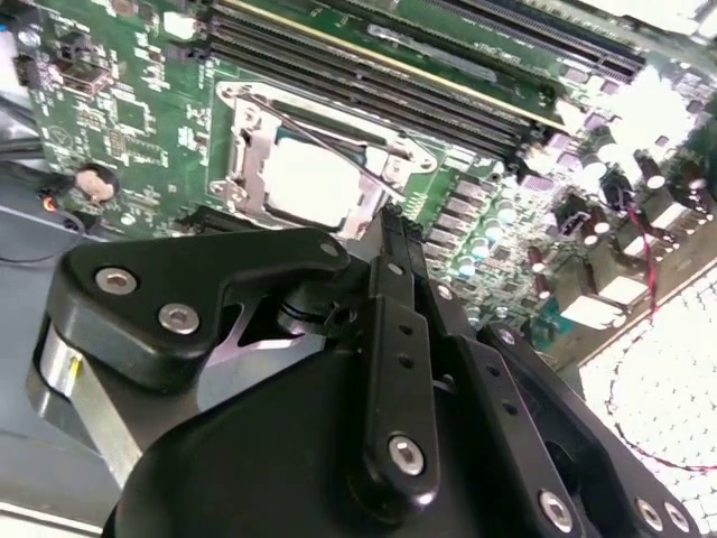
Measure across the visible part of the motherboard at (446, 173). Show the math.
Actual size: about 31.5 cm
Opposite edges: (61, 173), (707, 173)
Apparent size = 707 - 61 = 646 px
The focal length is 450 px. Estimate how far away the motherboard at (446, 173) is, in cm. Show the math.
Distance = focal length * actual size / apparent size = 450 * 31.5 / 646 = 21.9 cm
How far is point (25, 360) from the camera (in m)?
0.213
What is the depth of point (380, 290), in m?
0.106
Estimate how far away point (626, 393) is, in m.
0.199
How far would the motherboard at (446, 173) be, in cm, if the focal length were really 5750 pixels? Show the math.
Distance = focal length * actual size / apparent size = 5750 * 31.5 / 646 = 280.4 cm
